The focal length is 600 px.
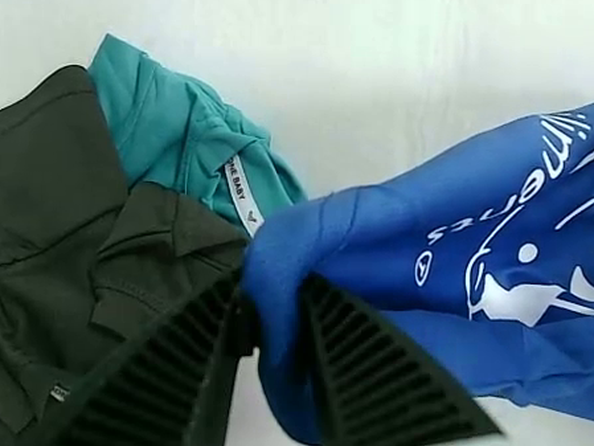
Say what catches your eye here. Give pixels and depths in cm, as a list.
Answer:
- white neck label (241,193): 28.4 cm

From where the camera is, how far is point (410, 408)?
0.295 ft

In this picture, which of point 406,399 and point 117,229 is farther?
point 117,229

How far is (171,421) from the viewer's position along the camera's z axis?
9.0 centimetres

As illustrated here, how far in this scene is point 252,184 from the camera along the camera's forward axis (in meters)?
0.28

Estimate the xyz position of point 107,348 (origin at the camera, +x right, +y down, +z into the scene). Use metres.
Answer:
(-0.083, 0.055, 0.268)

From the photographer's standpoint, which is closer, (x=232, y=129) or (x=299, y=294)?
(x=299, y=294)

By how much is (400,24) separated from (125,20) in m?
0.15

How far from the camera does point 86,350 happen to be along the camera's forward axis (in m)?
0.27

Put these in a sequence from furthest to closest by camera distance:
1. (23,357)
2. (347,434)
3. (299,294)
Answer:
(23,357) → (299,294) → (347,434)

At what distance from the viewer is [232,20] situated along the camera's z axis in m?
0.31

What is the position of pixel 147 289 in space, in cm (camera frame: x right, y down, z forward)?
(-6.8, 3.0, 27.6)

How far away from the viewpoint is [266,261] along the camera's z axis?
0.413 ft

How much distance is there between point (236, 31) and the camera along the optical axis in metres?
0.31

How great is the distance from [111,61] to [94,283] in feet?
0.38

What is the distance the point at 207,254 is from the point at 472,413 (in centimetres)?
20.4

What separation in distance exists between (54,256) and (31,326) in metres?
0.03

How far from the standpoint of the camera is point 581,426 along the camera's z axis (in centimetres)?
27.0
